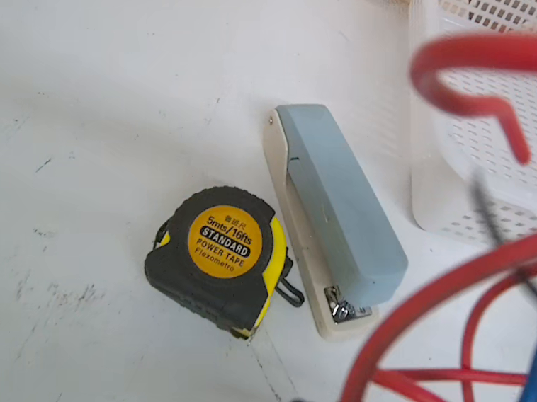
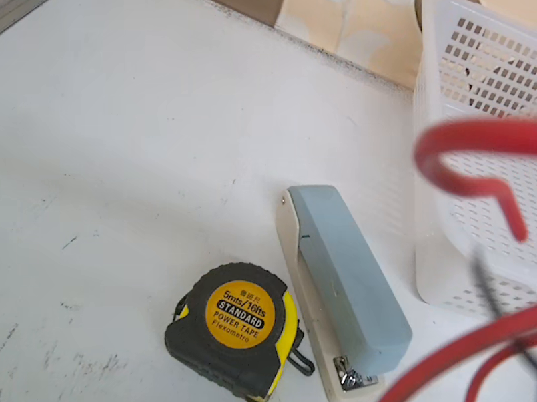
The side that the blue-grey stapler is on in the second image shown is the right.
